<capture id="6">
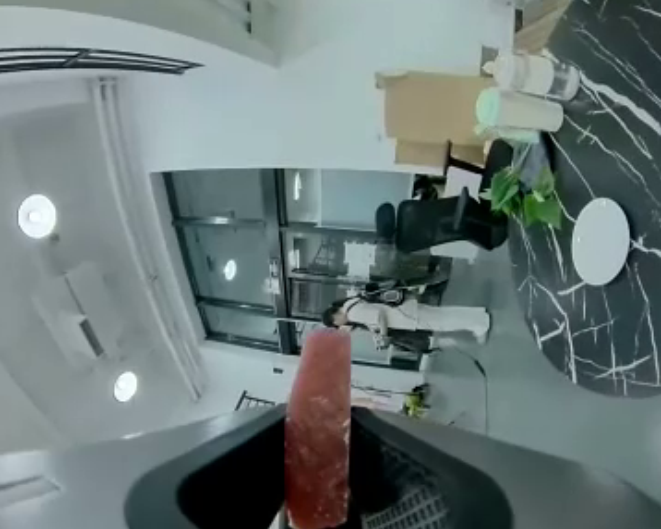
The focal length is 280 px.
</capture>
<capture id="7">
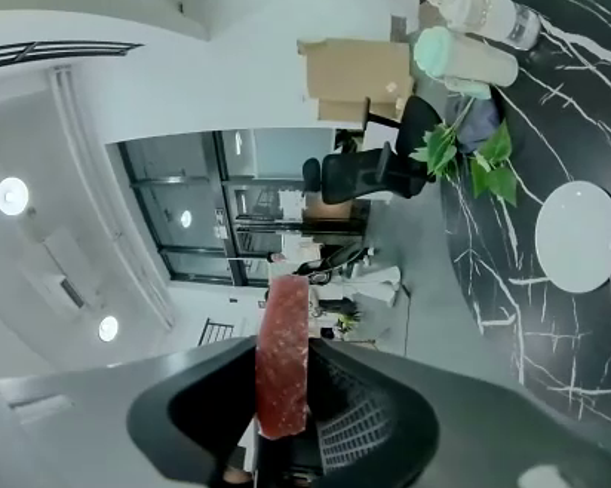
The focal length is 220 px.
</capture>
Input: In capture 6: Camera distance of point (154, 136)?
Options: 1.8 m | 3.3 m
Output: 3.3 m
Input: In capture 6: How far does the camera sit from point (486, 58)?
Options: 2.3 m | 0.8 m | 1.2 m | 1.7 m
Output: 2.3 m
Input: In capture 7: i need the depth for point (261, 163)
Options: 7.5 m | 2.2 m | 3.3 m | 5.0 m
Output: 3.3 m
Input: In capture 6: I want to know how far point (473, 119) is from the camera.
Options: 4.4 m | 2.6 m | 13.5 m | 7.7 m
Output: 2.6 m
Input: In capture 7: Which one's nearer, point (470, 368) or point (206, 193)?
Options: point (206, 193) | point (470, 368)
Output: point (470, 368)
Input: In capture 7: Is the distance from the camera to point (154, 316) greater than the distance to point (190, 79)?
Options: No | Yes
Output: Yes
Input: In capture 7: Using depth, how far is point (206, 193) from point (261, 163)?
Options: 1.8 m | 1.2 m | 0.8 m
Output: 1.2 m
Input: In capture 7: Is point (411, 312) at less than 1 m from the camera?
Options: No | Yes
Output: No
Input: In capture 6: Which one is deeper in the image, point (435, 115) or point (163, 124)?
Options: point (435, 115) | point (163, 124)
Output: point (163, 124)
